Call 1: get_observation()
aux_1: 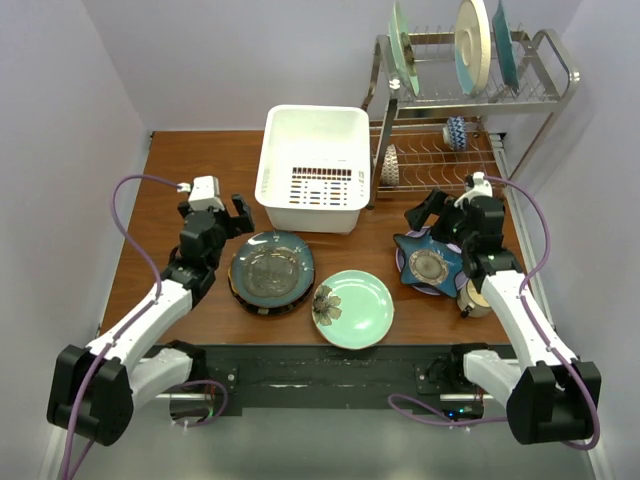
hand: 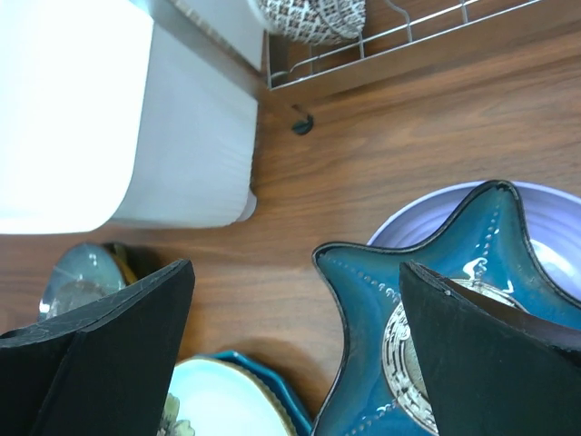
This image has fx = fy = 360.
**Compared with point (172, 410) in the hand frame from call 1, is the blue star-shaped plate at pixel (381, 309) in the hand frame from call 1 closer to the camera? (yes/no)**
Yes

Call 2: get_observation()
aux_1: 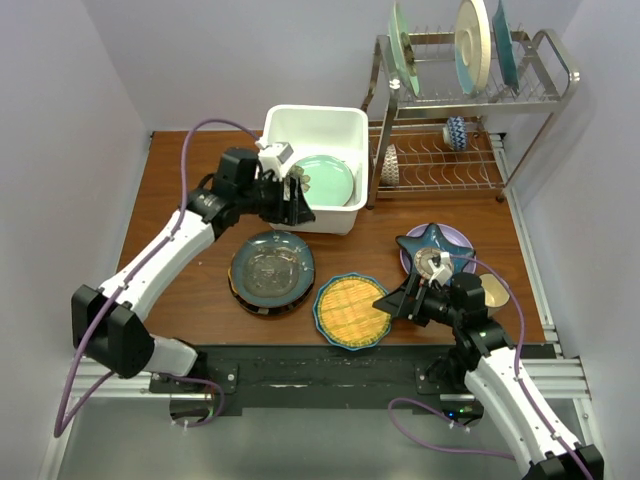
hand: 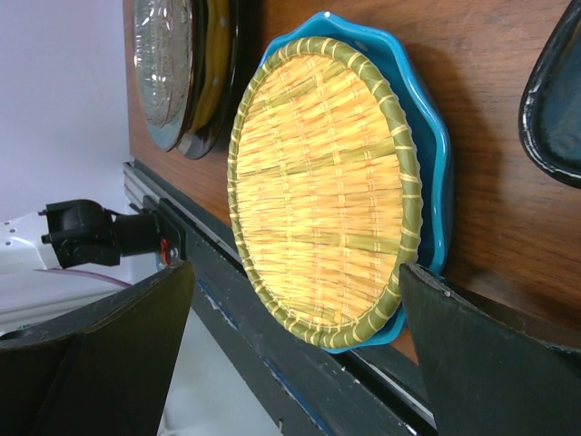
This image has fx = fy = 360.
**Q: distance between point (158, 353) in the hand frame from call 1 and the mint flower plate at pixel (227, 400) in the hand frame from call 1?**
23.8 centimetres

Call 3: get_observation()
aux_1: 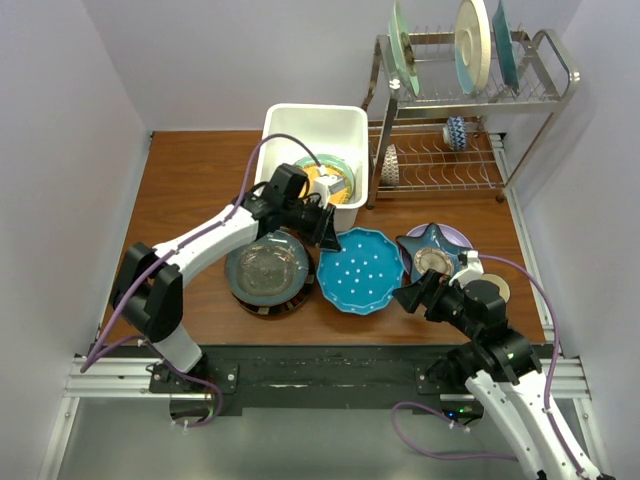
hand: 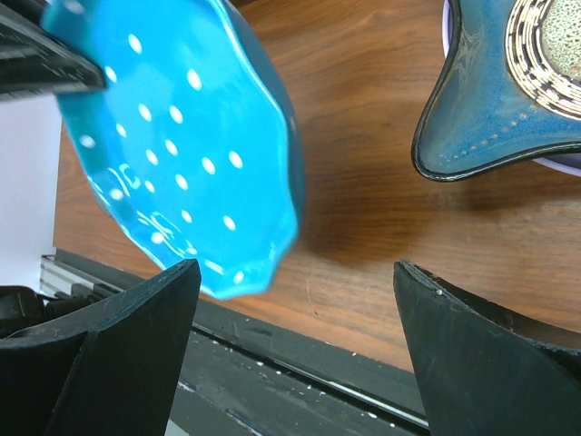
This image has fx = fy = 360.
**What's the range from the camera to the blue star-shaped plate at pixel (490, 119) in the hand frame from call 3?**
17.8 centimetres

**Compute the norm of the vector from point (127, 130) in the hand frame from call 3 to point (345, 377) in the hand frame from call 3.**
23.8 centimetres

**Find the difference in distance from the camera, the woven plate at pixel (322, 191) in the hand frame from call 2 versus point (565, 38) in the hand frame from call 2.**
14.6 centimetres

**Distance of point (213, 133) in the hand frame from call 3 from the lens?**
18.8 centimetres

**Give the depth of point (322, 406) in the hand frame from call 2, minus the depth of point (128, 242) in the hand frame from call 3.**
-24.2 centimetres

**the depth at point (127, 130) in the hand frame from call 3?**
23.7 centimetres

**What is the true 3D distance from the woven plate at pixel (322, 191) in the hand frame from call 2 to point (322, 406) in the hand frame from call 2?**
16.5 centimetres

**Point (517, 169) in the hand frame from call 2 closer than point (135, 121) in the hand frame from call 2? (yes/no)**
Yes

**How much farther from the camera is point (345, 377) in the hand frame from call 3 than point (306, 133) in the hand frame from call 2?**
5.6 centimetres

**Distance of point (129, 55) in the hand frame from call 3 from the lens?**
19.9 centimetres

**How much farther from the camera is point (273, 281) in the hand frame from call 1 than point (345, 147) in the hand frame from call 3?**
7.5 centimetres

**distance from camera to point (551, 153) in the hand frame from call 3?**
14.1 centimetres

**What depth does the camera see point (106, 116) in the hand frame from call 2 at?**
71.0 centimetres

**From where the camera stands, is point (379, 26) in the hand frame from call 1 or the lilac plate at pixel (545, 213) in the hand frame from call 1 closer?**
The lilac plate at pixel (545, 213) in the hand frame from call 1

